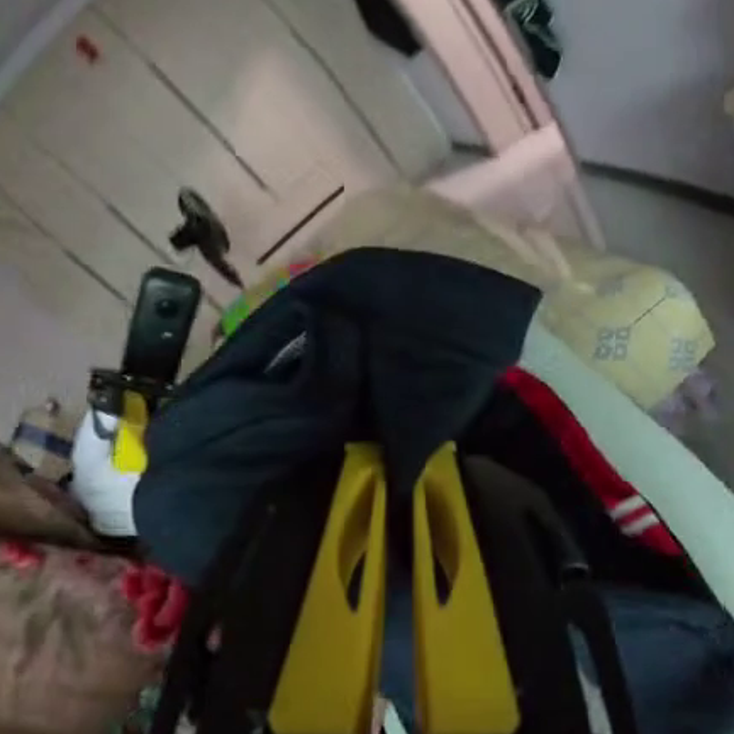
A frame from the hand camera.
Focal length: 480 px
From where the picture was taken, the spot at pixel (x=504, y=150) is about 2.49 m away.
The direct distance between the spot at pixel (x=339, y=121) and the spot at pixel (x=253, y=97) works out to 0.53 m.
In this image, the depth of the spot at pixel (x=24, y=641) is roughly 0.28 m.
